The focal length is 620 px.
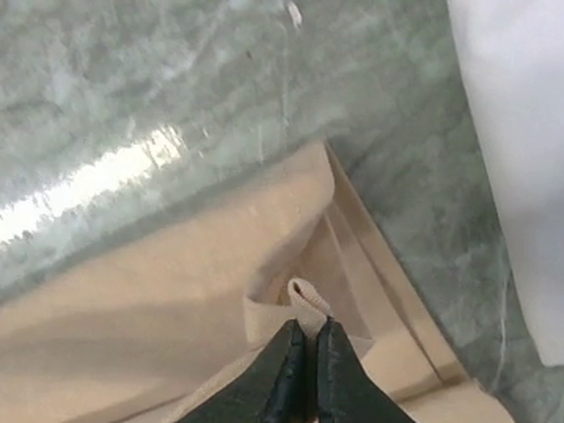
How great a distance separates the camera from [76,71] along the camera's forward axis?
233 millimetres

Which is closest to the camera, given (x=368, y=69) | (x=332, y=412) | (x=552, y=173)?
(x=332, y=412)

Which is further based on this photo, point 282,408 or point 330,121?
point 330,121

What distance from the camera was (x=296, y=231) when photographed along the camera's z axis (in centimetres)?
22.5

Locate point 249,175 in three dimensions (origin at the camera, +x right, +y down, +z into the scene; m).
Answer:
(-0.012, -0.013, 0.230)

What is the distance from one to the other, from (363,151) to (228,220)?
5.5cm

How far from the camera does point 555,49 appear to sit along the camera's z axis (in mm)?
178

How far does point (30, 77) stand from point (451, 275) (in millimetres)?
170

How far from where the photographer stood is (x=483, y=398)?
0.224 meters

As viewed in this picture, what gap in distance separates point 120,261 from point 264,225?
57 millimetres

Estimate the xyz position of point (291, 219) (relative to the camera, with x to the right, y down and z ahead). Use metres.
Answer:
(0.004, 0.003, 0.224)

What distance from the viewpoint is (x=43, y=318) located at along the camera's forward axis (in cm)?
24.0

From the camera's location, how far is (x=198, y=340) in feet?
0.766

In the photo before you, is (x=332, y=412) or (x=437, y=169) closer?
(x=332, y=412)

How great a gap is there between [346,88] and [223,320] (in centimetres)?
9.6

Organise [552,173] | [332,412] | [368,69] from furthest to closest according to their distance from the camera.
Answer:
[368,69]
[552,173]
[332,412]

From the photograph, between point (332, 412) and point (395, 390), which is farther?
point (395, 390)

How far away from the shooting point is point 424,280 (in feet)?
0.746

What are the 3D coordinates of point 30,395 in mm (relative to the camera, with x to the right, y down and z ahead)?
(-97, 71, 242)

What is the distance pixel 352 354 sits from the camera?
0.119 metres

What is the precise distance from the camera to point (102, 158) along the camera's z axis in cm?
23.5

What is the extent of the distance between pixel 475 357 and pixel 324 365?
136 mm
